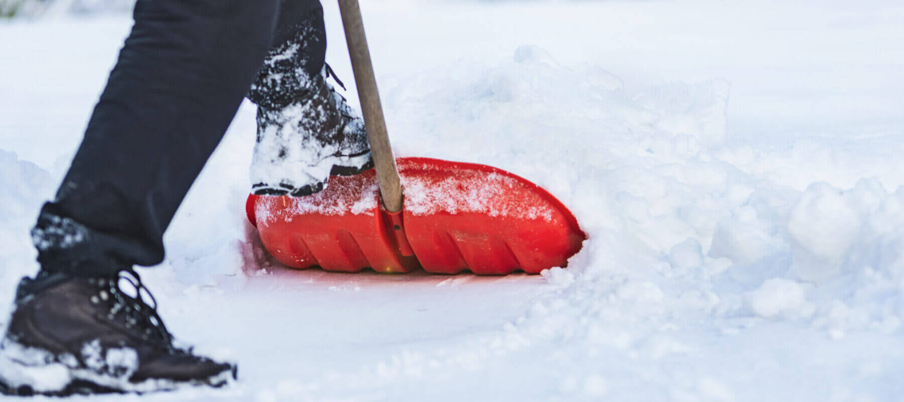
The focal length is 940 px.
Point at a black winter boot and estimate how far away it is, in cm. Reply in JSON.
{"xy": [308, 142], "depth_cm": 127.2}
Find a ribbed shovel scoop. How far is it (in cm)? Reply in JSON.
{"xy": [423, 225], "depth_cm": 132.1}
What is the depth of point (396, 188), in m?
1.315
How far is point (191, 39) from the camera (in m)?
0.917
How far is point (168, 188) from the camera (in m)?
0.911
